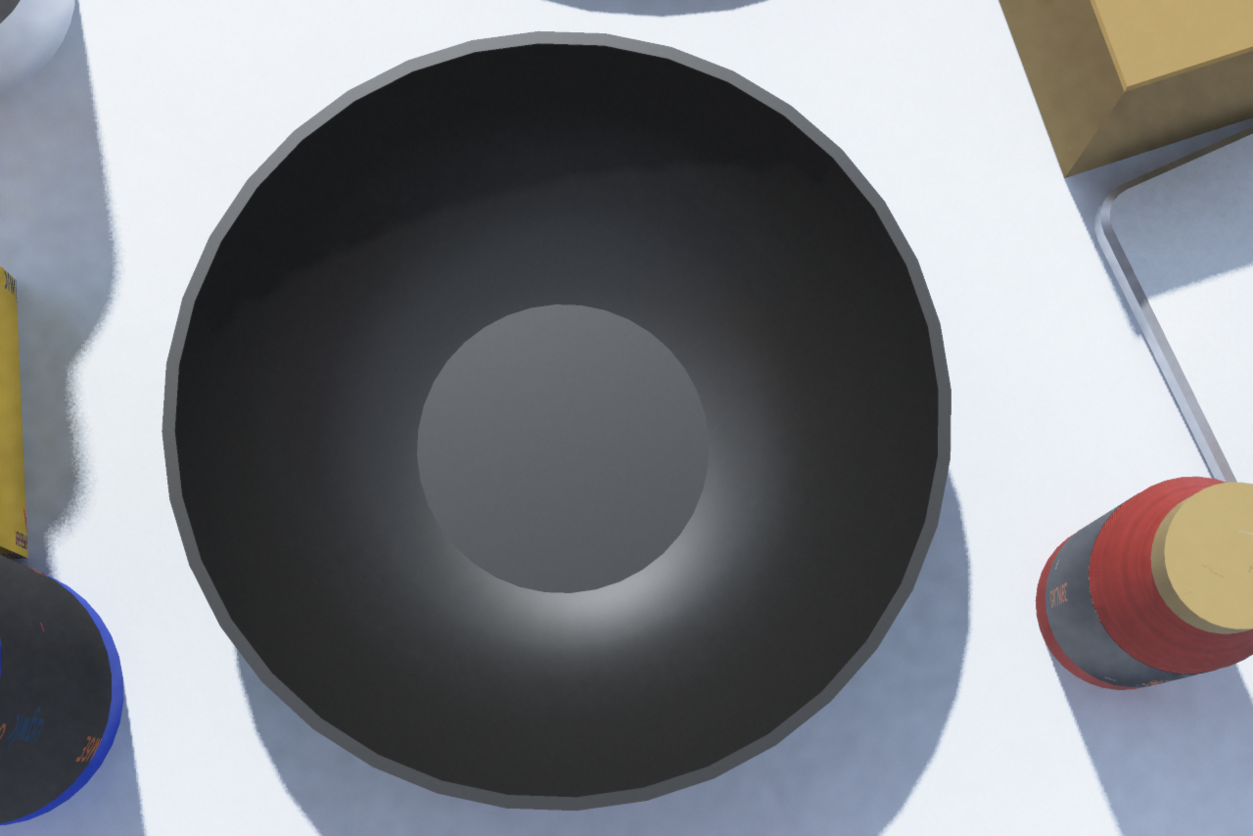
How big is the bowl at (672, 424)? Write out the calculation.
Actual span ~ 18.0 cm
Endpoints: (163, 407), (950, 434)
Span in the image = sqrt((950 - 163)**2 + (434 - 407)**2) = 787 px
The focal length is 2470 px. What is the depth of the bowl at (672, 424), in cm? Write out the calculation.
Depth = focal length * actual span / span in the image = 2470 * 18.0 / 787 = 56.5 cm
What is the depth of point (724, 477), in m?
0.62
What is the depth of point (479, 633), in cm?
61.0
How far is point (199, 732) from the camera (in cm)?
61.4
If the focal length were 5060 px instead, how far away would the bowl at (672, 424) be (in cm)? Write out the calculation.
Depth = focal length * actual span / span in the image = 5060 * 18.0 / 787 = 115.7 cm
